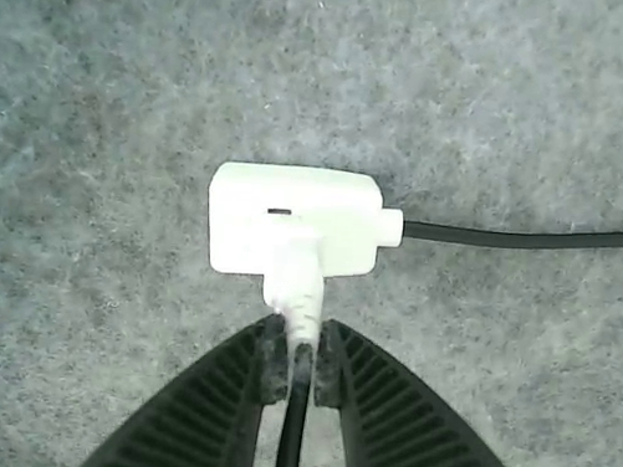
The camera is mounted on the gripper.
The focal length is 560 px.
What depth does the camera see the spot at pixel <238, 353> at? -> Around 11.7 centimeters.
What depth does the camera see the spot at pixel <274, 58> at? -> Around 16.1 centimeters.
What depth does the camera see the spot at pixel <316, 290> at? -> Around 14.3 centimeters.
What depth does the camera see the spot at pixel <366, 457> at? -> Around 9.0 centimeters.
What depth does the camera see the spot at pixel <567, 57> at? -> Around 15.4 centimeters.
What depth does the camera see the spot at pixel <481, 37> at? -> Around 15.4 centimeters.
